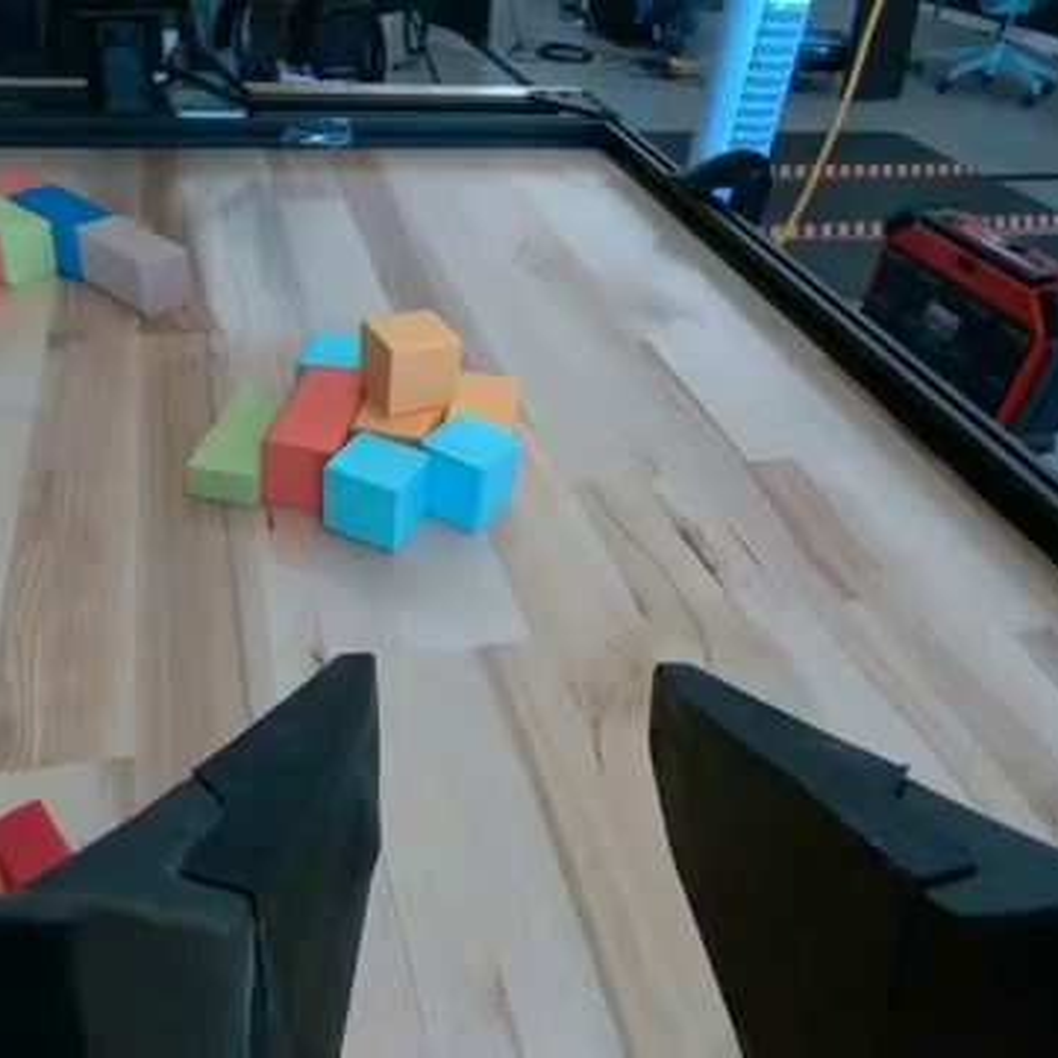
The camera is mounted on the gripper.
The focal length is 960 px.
If I exchange the positions of the green block @ (22, 230) and the red block @ (310, 430), which way does the red block @ (310, 430) travel in this photo, left or right? Answer: left
Does a rightward nudge carry the red block @ (310, 430) toward the centre or away from the centre of the image? Answer: toward the centre
In which direction, leftward or rightward from the camera, would a sideways sweep of the teal-blue block @ (374, 471) bring it into contact with the green block @ (22, 230)? Answer: leftward
If the picture were mirrored top-to-bottom, would the green block @ (22, 230) then sit nearer the bottom edge than the red block @ (310, 430)? Answer: yes
